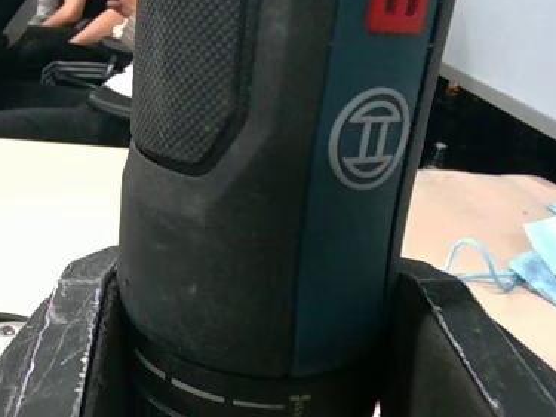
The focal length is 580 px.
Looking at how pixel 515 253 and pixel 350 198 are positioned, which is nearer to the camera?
pixel 350 198

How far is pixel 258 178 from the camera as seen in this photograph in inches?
2.42

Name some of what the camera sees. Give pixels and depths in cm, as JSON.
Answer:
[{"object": "barrel", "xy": [280, 146], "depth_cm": 6.1}]

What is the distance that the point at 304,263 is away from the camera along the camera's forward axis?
6.5 centimetres

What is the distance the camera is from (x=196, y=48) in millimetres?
60

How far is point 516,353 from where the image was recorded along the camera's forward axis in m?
0.069

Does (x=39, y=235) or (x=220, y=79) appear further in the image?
(x=39, y=235)

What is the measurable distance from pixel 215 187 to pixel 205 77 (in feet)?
0.038

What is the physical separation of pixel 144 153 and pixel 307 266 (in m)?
0.023

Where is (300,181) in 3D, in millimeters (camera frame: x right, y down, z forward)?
(2, -3, 62)

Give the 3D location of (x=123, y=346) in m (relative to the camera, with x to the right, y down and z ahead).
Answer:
(-0.021, 0.019, 0.076)

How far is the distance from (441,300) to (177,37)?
0.045 meters

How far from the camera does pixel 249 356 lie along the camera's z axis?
0.224 feet

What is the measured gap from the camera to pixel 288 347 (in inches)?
2.71

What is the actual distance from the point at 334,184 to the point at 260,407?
2.9 centimetres

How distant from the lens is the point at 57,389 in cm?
5.9

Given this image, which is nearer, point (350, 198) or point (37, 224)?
point (350, 198)

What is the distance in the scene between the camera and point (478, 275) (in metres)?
0.559
